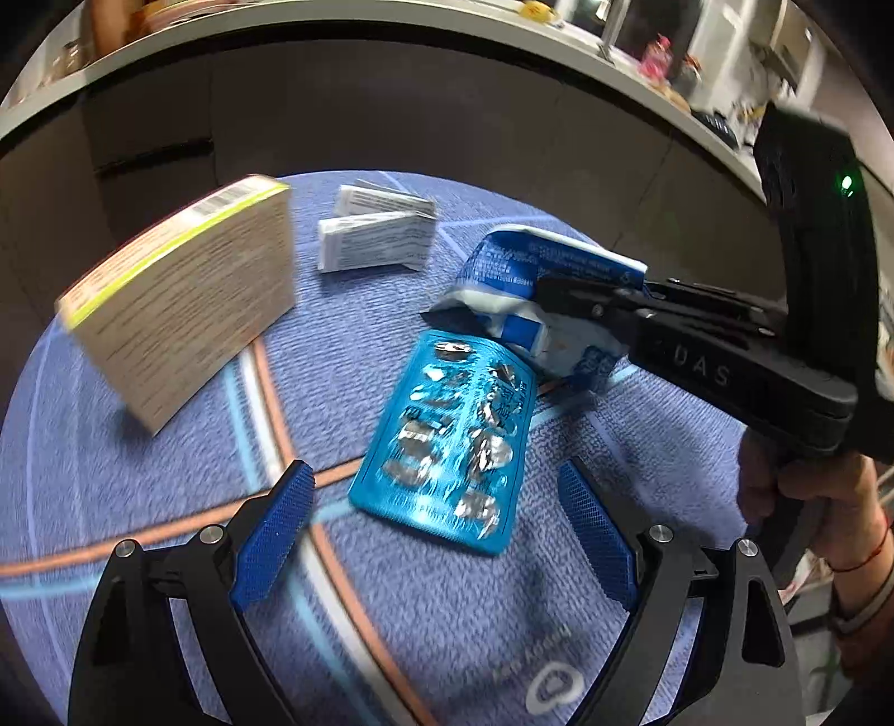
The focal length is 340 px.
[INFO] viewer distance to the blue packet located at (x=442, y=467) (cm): 12.7
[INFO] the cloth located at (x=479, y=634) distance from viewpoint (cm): 10.3
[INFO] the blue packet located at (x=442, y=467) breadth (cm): 6.2
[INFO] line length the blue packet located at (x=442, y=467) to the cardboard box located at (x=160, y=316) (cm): 12.5
